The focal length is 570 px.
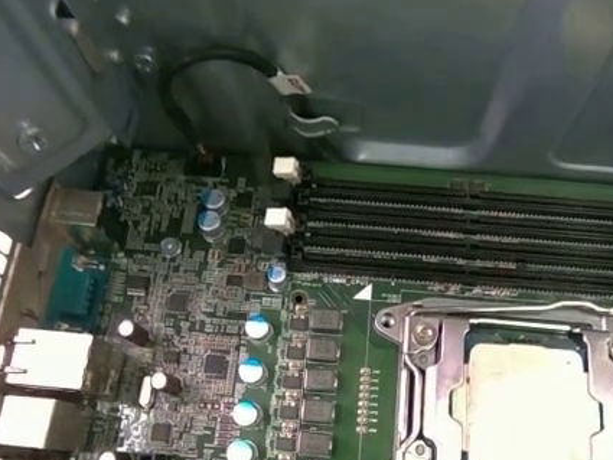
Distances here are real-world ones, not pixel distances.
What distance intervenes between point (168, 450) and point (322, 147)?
123 millimetres

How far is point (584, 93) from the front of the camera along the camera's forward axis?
0.178m

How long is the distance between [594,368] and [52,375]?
17.4 centimetres

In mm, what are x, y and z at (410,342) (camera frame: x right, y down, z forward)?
(36, 39, 194)

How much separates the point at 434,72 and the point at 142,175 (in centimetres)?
12.0

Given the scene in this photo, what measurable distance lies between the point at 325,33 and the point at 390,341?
104 millimetres

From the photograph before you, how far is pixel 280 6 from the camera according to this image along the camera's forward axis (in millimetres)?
166

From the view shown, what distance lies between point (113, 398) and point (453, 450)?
116 millimetres

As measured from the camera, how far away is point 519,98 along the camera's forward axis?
18.6 centimetres

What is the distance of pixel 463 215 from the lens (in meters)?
0.215

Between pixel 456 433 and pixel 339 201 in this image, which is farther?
pixel 339 201

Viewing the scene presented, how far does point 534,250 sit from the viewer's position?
0.208 meters

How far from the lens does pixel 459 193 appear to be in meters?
0.218

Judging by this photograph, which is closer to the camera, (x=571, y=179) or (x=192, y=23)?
(x=192, y=23)

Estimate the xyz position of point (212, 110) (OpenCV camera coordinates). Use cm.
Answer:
(-3.2, -4.2, 20.6)

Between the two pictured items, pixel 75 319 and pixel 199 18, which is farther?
pixel 75 319

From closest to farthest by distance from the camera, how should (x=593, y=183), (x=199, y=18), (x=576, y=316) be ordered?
1. (x=199, y=18)
2. (x=576, y=316)
3. (x=593, y=183)

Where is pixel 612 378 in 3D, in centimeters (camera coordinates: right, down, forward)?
(10.4, 5.0, 18.3)

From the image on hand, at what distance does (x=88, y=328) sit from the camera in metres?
0.206

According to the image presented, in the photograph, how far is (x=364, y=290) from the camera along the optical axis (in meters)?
0.208

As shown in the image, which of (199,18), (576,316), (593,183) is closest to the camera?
(199,18)

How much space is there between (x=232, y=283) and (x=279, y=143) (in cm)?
5.7

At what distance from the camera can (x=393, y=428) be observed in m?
0.187
